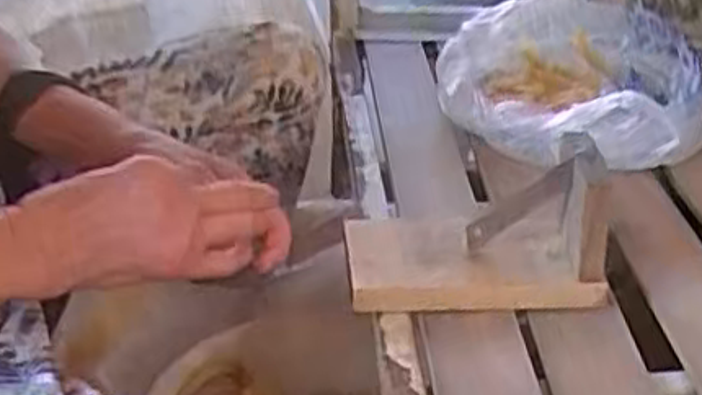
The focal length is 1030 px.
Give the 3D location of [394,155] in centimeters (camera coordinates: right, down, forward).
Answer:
(3.6, -3.4, 84.9)

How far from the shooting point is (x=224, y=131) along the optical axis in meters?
0.824

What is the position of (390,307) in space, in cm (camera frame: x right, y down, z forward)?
(2.4, 6.7, 62.5)

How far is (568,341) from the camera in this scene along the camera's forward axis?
600mm

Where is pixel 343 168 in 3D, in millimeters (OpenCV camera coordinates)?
(-6, -28, 1038)

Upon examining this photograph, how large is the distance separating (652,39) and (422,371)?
518 millimetres

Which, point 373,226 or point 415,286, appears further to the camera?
point 373,226

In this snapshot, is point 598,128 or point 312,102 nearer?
point 598,128

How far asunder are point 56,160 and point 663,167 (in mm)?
456

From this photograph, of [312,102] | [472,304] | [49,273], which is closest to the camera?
[49,273]

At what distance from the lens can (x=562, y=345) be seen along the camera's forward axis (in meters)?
0.596

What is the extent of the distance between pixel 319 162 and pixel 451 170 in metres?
0.193

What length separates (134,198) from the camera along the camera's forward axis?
0.575m

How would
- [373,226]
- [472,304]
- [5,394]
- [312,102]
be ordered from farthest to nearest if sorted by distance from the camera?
1. [312,102]
2. [373,226]
3. [472,304]
4. [5,394]

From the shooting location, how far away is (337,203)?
1027 mm

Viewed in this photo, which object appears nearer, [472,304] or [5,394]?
[5,394]

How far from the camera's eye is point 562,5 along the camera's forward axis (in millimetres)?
1056

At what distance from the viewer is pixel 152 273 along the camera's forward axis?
0.585m

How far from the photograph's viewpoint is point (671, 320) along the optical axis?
0.627 m

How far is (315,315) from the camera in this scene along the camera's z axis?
0.797 meters

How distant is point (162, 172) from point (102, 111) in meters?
0.146

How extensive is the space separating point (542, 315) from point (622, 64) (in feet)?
1.399

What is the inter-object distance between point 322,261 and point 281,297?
0.291 ft
